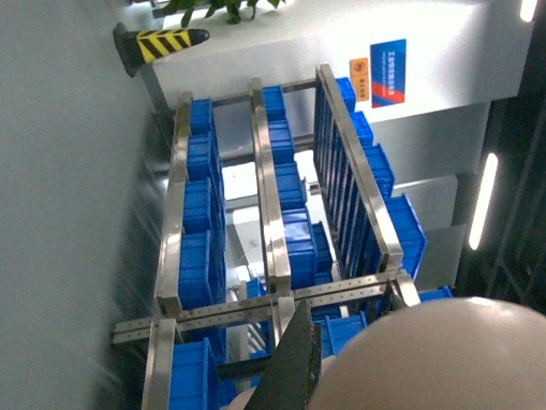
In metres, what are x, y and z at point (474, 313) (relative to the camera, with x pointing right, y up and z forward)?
(0.039, -0.021, 0.080)

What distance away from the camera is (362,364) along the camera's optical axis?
0.258 feet

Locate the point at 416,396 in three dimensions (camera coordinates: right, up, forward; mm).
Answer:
(24, -32, 69)

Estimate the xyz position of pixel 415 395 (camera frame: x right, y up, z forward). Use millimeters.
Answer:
(24, -32, 69)

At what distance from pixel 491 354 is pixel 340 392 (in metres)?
0.027

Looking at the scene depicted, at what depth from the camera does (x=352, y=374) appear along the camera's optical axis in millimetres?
78

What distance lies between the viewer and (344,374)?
0.259ft

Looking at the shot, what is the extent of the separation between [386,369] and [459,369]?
0.012m

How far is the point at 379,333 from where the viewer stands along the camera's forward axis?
0.083 metres

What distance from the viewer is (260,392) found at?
0.263 feet

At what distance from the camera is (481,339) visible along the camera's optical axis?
0.075 meters

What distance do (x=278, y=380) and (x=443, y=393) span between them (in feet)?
0.101

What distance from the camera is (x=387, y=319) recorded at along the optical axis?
3.43 inches

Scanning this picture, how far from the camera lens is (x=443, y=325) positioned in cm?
7.9

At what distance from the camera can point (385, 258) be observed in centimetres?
201.1
